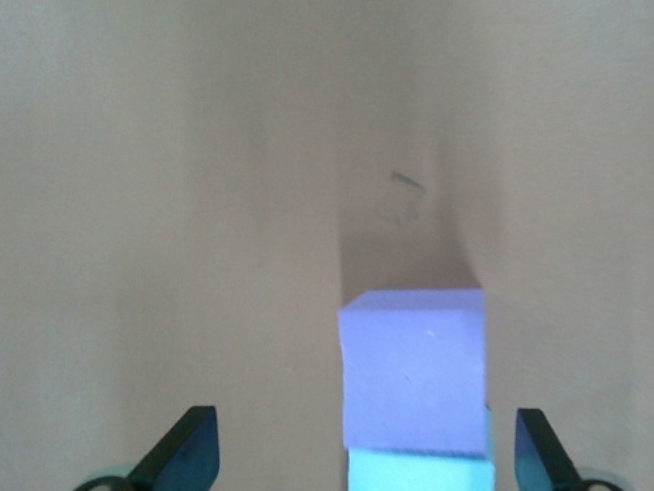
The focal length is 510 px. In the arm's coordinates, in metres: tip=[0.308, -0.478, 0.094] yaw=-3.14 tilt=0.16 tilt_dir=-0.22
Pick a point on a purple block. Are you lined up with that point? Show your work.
Purple block: at (413, 344)
Where the gripper would land: (389, 392)
Error right in the picture: about 0.010 m
Error up in the picture: about 0.020 m
Picture right, in the arm's axes = (cos(yaw), sin(yaw)) = (cos(-3.14), sin(-3.14)) = (-1.000, -0.002)
Picture up, in the arm's axes = (-sin(yaw), cos(yaw)) = (0.002, -1.000)
Move = error right * picture right + error up * picture up = 0.010 * (-1.000, -0.002) + 0.020 * (0.002, -1.000) = (-0.010, -0.020) m
Goal = tip + move = (0.308, -0.478) + (-0.010, -0.020) = (0.298, -0.498) m
Length of the move = sqrt((-0.010)^2 + (-0.020)^2) = 0.022 m
Lined up (within 0.02 m)? 0.022 >= 0.02, so no
